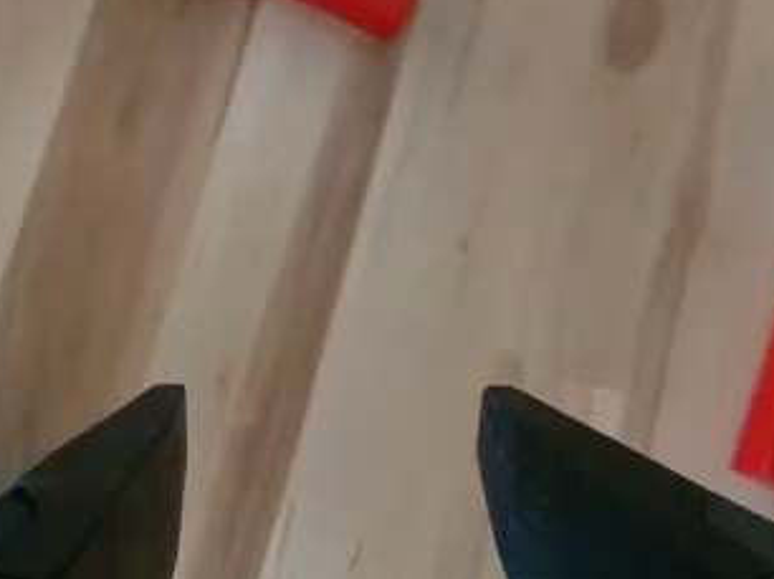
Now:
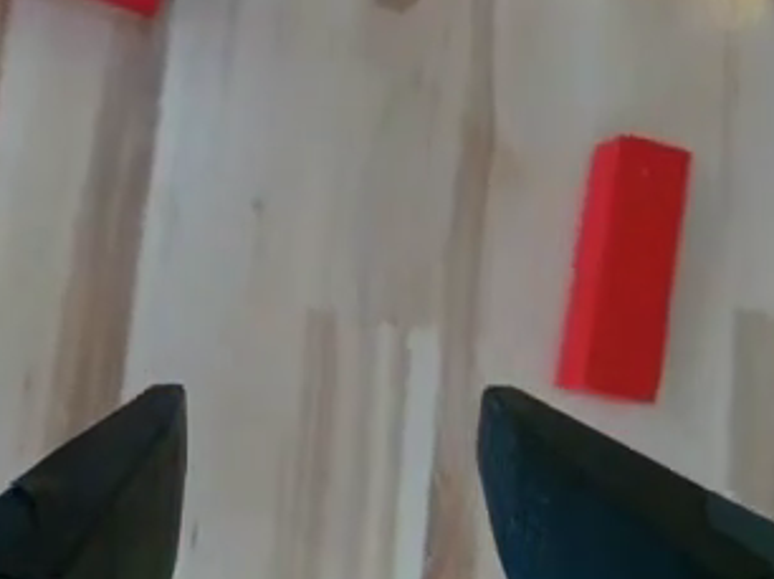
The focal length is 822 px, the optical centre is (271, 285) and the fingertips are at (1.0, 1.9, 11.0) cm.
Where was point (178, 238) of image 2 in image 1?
[382, 264]
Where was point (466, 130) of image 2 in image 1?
[678, 199]
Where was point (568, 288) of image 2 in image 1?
[760, 372]
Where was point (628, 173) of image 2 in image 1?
out of view
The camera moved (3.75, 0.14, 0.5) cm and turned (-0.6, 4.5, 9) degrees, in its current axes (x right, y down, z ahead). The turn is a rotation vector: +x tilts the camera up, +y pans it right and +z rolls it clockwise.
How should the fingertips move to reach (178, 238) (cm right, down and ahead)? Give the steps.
Match in image 1: (382, 264)
Lens distortion: small
Without the rotation = (382, 264) rotated by (0.6, -4.5, -9) degrees = (312, 244)
Disparity in x = 312 − 178 = 134 px
Pixels from centre = 312 − 271 = 41 px
Depth = (focal length × move right − pixels from centre × move ahead) ÷ disparity = (822 × 3.75 − 41 × 0.5) ÷ 134 = (3082.5 − 20.5) ÷ 134 = 3062 ÷ 134 = 22.9 cm
Right of the camera = (x − centre x) × depth ÷ focal length = (178 − 271) × 22.9 ÷ 822 = -2.6 cm
Down from the camera = (y − centre y) × depth ÷ focal length = (238 − 285) × 22.9 ÷ 822 = -1.3 cm
From the fingertips = (right, down, depth) − fingertips = (-2.6, -1.3, 22.9) − (1.0, 1.9, 11.0) = (-3.6, -3.2, 11.9) cm
Is that point where the fingertips would close? no
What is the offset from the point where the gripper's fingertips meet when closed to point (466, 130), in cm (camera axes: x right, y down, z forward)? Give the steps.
Match in image 1: (678, 199)
Lens distortion: small
Without the rotation = (678, 199) rotated by (0.6, -4.5, -9) degrees = (583, 138)
Disparity in x = 583 − 466 = 117 px
Pixels from centre = 583 − 271 = 312 px
Depth = (focal length × move right − pixels from centre × move ahead) ÷ disparity = (822 × 3.75 − 312 × 0.5) ÷ 117 = (3082.5 − 156) ÷ 117 = 2926.5 ÷ 117 = 25.0 cm
Right of the camera = (x − centre x) × depth ÷ focal length = (466 − 271) × 25.0 ÷ 822 = 5.9 cm
Down from the camera = (y − centre y) × depth ÷ focal length = (130 − 285) × 25.0 ÷ 822 = -4.7 cm
From the fingertips = (right, down, depth) − fingertips = (5.9, -4.7, 25.0) − (1.0, 1.9, 11.0) = (4.9, -6.6, 14.0) cm
Is that point where the fingertips would close? no
